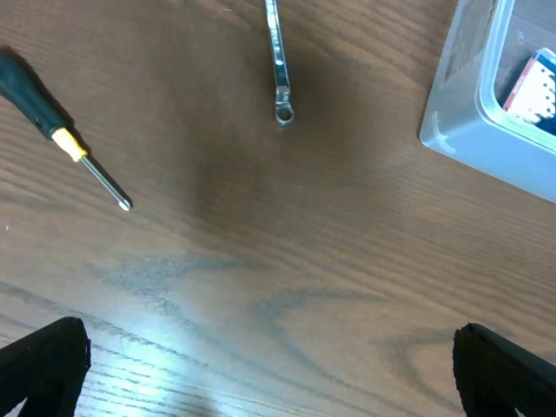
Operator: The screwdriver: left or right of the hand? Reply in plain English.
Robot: left
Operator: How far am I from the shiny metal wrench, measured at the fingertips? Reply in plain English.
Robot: 0.234 m from the fingertips.
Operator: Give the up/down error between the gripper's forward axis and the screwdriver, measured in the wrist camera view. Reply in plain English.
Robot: Approximately 0.044 m up.
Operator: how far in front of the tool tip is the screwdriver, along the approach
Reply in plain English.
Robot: Approximately 0.202 m.
